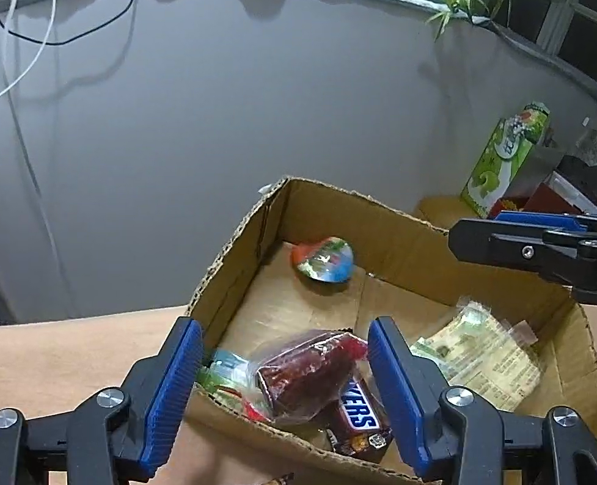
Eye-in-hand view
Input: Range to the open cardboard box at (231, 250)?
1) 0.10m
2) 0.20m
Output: 2
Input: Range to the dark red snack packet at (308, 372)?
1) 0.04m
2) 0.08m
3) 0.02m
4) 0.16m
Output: 4
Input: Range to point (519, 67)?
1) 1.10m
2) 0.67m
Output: 2
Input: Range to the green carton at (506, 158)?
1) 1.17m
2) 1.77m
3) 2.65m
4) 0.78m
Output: 4
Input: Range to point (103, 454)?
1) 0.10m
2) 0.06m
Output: 2
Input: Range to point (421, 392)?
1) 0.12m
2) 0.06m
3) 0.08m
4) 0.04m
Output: 3
